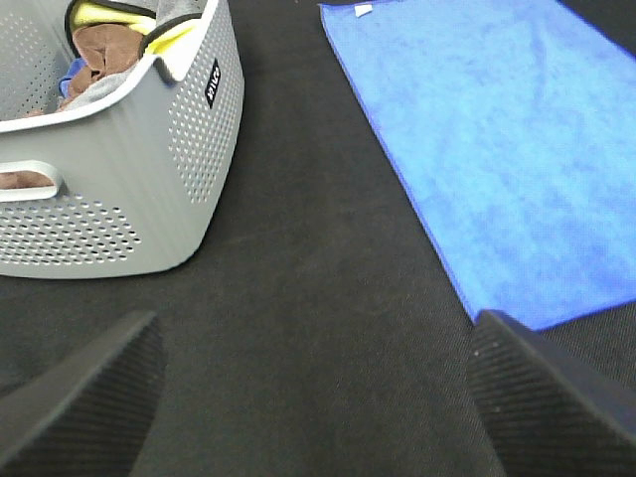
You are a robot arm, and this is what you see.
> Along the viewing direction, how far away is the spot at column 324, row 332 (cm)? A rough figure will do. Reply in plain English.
Measured from the camera, the spot at column 324, row 332 is 41 cm away.
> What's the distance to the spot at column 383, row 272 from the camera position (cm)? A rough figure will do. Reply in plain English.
From where the picture was taken, the spot at column 383, row 272 is about 44 cm away.
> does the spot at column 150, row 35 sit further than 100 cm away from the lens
No
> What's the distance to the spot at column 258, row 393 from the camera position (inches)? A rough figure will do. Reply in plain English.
The depth of the spot at column 258, row 393 is 15 in.
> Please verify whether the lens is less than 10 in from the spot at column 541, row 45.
No
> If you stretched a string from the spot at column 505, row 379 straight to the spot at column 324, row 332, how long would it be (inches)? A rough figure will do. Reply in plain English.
The spot at column 324, row 332 lies at a distance from the spot at column 505, row 379 of about 12 in.
